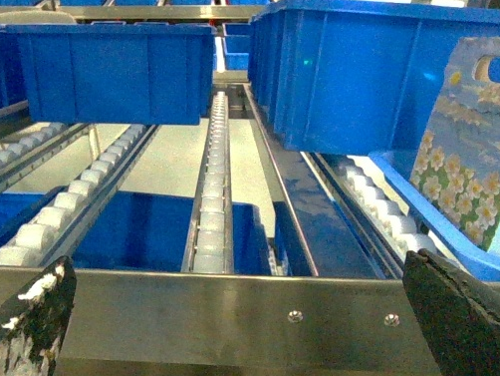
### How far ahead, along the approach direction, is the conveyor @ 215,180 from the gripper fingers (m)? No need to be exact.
Approximately 0.33 metres.

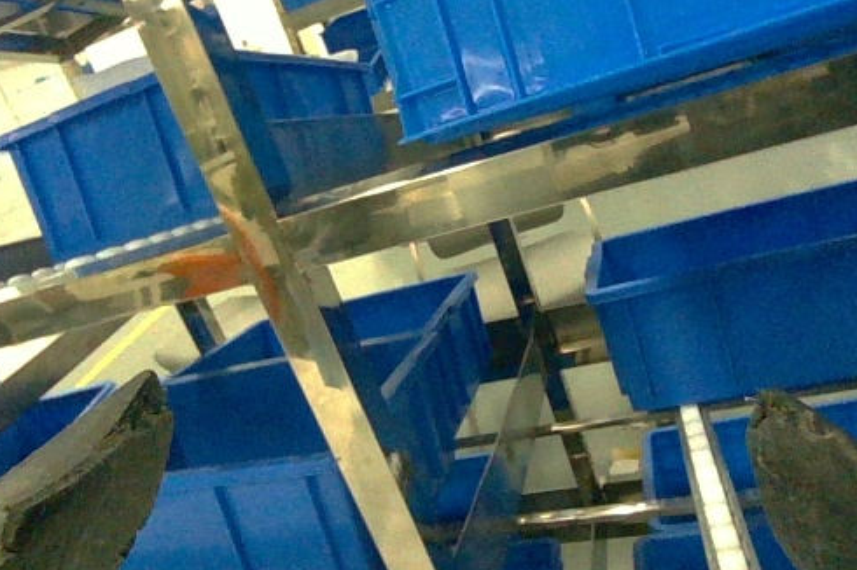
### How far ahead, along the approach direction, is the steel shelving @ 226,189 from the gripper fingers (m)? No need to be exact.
Approximately 0.31 metres.

